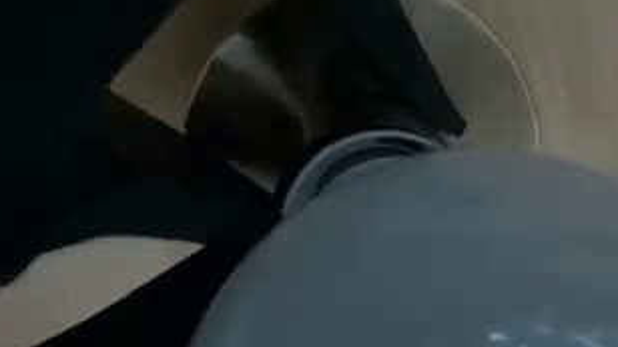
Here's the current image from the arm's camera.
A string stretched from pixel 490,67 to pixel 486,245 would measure 0.127 meters.
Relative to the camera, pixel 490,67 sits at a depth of 0.179 meters.
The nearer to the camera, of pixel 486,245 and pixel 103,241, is pixel 486,245.
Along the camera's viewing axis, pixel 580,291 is 0.060 meters out.
